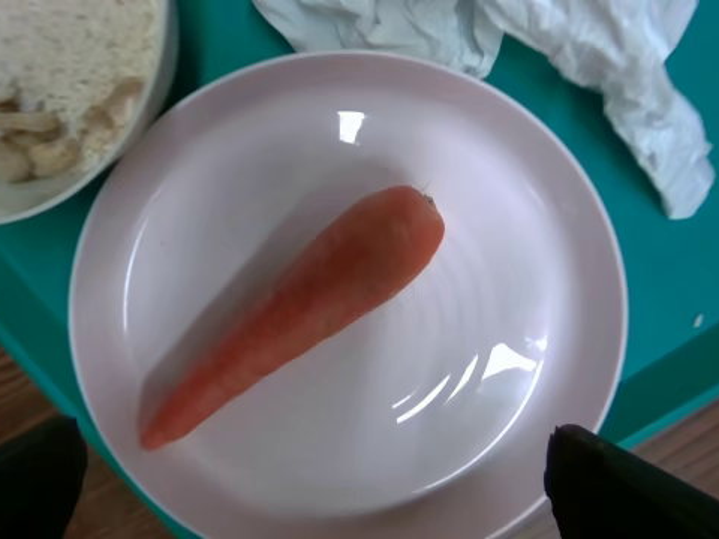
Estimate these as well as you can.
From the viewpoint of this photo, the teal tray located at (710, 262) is 6.9 inches away.
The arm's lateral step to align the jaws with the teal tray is 5.7 inches right.
